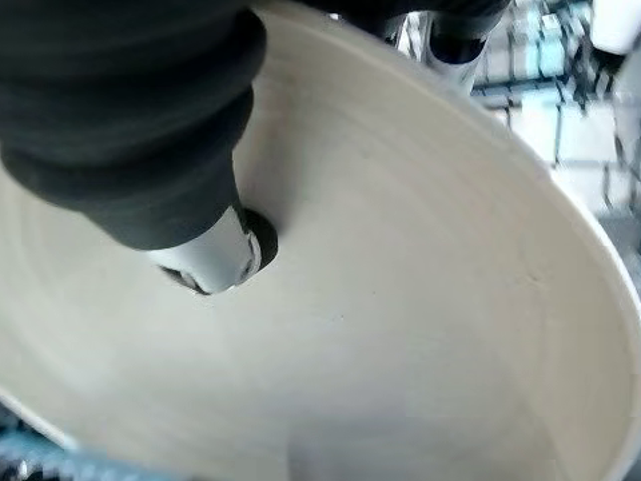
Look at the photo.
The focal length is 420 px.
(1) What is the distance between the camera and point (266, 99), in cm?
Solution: 9.8 cm
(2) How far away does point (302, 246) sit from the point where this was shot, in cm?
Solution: 14.1 cm
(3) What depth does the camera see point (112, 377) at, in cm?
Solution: 18.8 cm
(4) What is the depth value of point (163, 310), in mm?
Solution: 171 mm
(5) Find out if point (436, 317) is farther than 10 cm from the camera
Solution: yes
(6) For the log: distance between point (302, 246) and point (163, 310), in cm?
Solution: 7.1 cm
